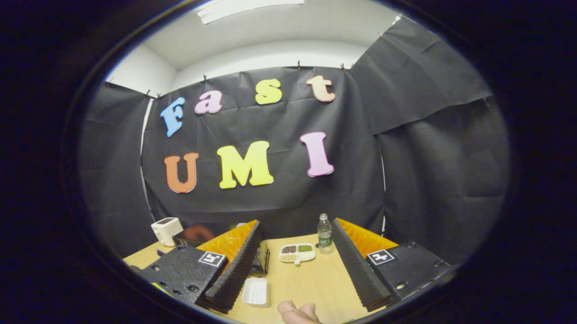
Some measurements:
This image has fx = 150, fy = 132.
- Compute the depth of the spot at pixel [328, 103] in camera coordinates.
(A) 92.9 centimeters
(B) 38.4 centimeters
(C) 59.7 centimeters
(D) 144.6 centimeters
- A
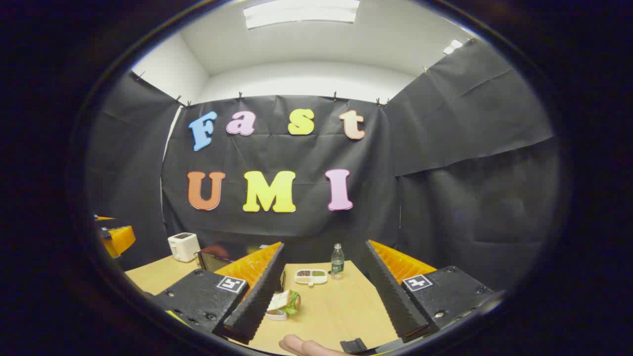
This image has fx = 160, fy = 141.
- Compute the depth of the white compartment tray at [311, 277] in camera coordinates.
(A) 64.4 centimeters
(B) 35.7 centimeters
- A
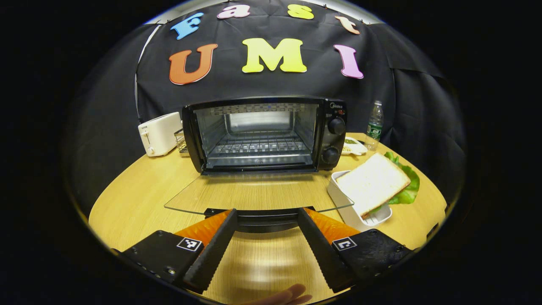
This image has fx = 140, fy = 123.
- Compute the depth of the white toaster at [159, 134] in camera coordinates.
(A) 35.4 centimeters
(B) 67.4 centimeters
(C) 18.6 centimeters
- A
